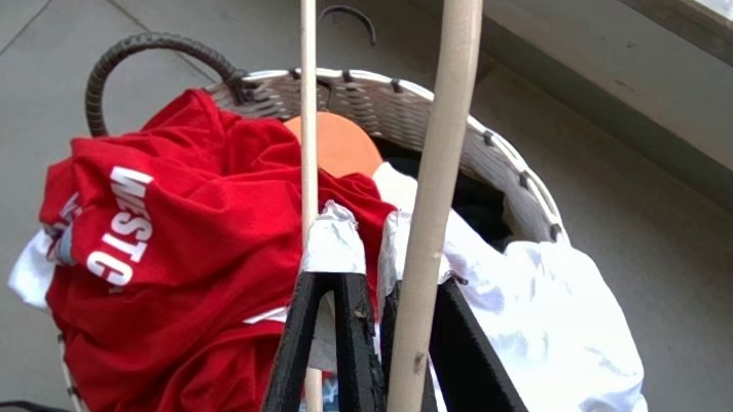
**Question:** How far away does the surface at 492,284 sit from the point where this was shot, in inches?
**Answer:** Looks like 16.3 in.

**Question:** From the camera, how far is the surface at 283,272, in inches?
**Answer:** The surface at 283,272 sits about 15.4 in away.

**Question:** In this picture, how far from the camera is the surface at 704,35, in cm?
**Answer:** Looks like 55.7 cm.

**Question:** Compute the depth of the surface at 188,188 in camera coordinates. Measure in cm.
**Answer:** It's 39.1 cm away.

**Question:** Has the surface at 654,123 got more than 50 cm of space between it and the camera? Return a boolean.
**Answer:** True

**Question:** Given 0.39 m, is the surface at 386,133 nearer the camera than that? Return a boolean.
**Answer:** False

